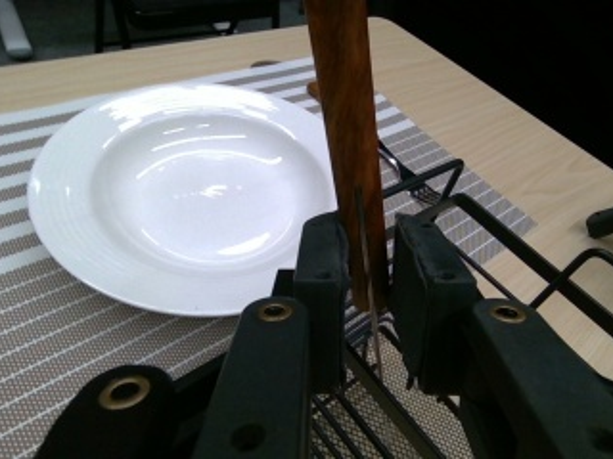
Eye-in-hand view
Q1. How far back is the spot at (403,117) relative to the spot at (54,241), as seen by the camera? Answer in centimeters.
A1. 19.7 centimeters

Q2. How far back is the spot at (497,211) relative to the spot at (152,226), as seen by the camera? Answer in centimeters.
A2. 7.5 centimeters

Q3. How far back is the spot at (43,69) relative to the spot at (202,301), as seen by the camera? Answer in centimeters.
A3. 16.2 centimeters

Q4. Can you tell how far the spot at (177,77) is from the camera? Answer in centimeters.
A4. 40.3 centimeters

Q5. The spot at (403,117) from the spot at (152,226), distance? Answer in centimeters.
A5. 27.1 centimeters

